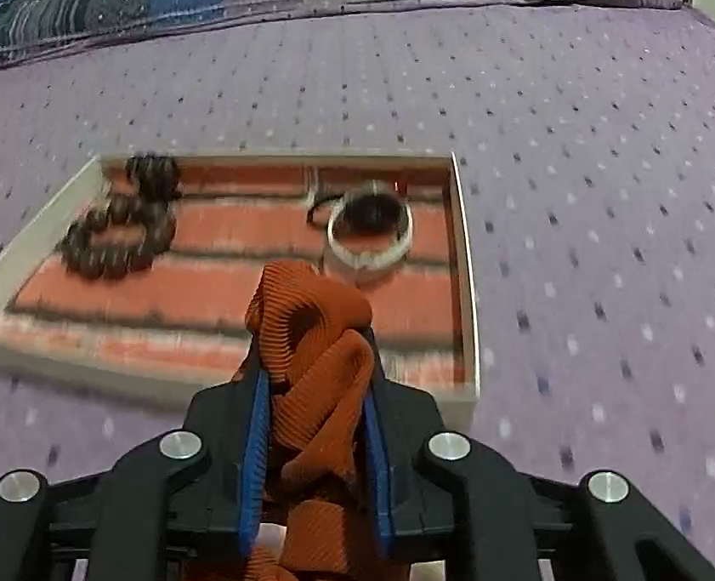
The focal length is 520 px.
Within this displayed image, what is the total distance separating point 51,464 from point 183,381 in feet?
0.304

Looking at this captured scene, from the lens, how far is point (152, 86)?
2.256ft

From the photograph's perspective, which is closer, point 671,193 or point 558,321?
point 558,321

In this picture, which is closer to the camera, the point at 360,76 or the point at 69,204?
the point at 69,204

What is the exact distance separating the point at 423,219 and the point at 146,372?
240 millimetres

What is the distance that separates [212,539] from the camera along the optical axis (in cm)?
6.5

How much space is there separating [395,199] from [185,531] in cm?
32.9

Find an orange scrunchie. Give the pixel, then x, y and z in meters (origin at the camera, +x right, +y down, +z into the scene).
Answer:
[315, 357], at (-0.008, 0.013, 0.102)

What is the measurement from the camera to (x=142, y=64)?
2.680 feet

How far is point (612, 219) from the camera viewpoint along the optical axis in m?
0.389

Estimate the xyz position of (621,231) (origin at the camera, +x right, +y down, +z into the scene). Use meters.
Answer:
(0.209, -0.040, 0.377)

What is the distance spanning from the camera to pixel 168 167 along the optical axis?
0.414 metres

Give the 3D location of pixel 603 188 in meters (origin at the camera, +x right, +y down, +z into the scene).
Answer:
(0.219, -0.083, 0.424)

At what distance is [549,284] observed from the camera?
34.1 cm

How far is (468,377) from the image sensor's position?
25.8 centimetres

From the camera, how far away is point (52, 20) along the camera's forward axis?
940 mm

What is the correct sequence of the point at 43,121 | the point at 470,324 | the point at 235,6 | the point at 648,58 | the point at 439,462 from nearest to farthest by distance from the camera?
the point at 439,462 → the point at 470,324 → the point at 43,121 → the point at 648,58 → the point at 235,6

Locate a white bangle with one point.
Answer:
(371, 234)

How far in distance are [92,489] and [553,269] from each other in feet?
1.108
